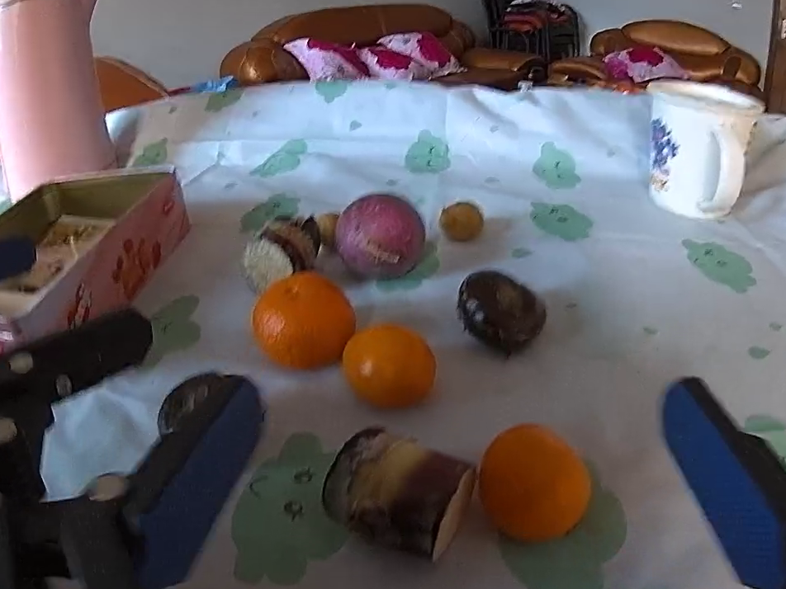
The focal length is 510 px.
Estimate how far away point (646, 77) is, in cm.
314.9
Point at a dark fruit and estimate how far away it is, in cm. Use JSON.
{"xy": [502, 311], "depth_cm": 22.8}
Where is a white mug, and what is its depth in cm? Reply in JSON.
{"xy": [703, 124], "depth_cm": 33.8}
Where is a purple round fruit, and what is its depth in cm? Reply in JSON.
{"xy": [378, 233], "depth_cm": 26.8}
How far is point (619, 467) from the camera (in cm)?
17.1
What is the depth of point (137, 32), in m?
2.084
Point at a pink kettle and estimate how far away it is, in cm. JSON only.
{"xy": [43, 91], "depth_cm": 36.0}
